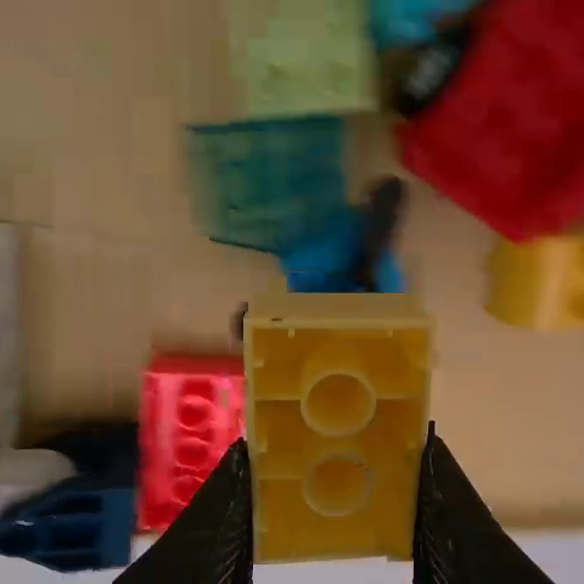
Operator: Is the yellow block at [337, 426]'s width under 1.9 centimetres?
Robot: no
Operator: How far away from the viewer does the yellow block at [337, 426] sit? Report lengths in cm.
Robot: 8.2 centimetres
